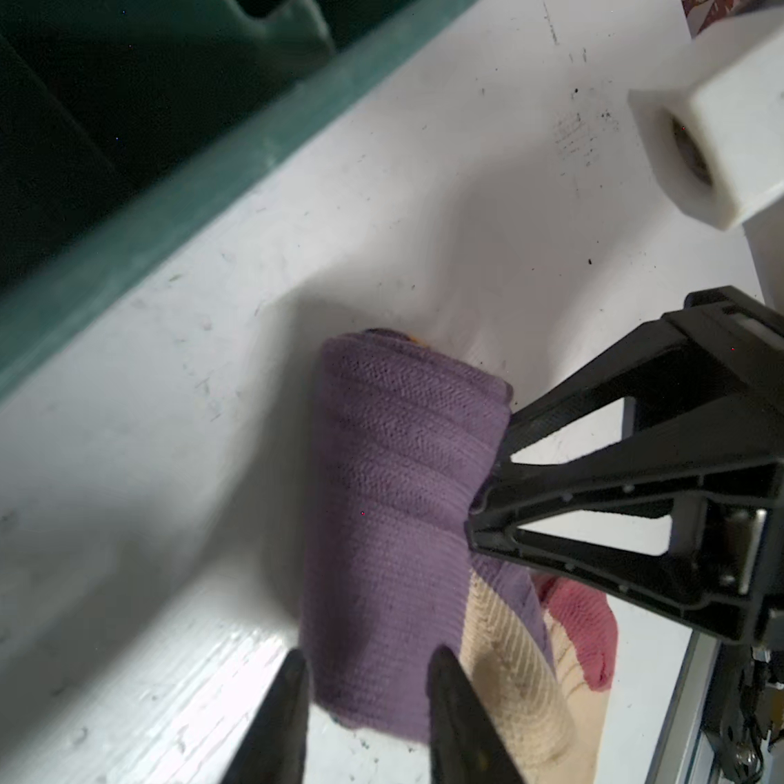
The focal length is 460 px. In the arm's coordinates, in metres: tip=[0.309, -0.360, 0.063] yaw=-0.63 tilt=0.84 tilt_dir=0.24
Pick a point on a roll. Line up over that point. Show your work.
Roll: pixel (396, 487)
Spot straight below the gripper: (327, 656)
Gap right in the image ≈ 0.016 m
Gap up in the image ≈ 0.035 m
Image right, in the arm's axes = (cos(yaw), sin(yaw)) = (cos(-0.63), sin(-0.63)) = (0.808, -0.589)
Image up, in the arm's axes = (-sin(yaw), cos(yaw)) = (0.589, 0.808)
Move = gap right × image right + gap up × image up = 0.016 × (0.808, -0.589) + 0.035 × (0.589, 0.808) = (0.034, 0.019) m
New position = tip + move = (0.309, -0.360) + (0.034, 0.019) = (0.343, -0.341) m
Length of the move = √(0.034² + 0.019²) = 0.039 m
Lined up before the move (within 0.02 m)? 0.039 ≥ 0.02, so no
